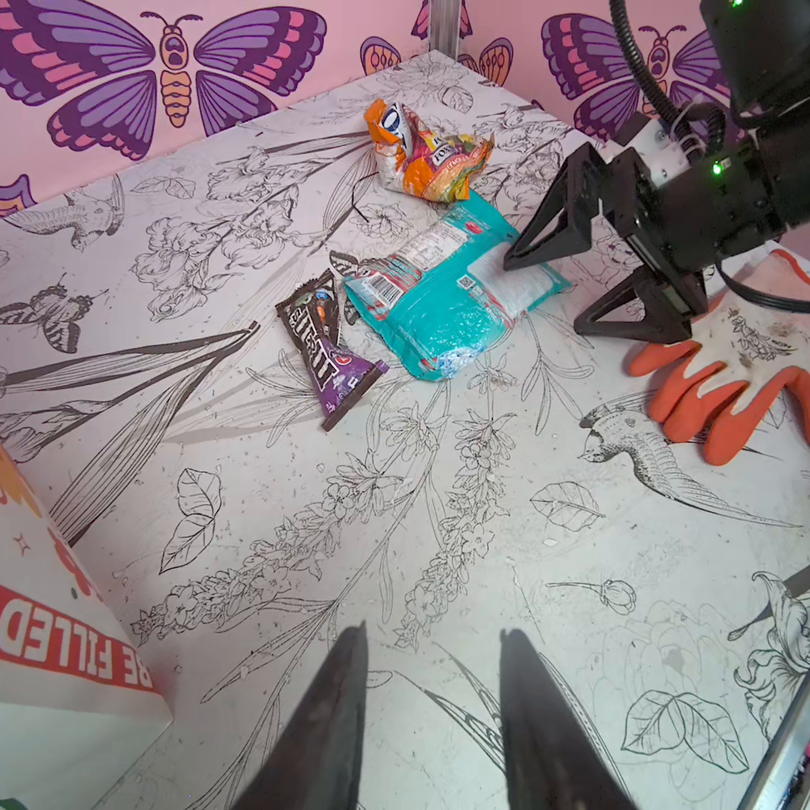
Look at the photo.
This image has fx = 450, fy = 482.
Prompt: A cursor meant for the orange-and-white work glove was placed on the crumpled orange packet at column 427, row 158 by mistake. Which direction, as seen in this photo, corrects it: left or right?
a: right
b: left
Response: a: right

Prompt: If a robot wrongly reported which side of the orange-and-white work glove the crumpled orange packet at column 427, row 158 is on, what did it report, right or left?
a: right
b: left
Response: a: right

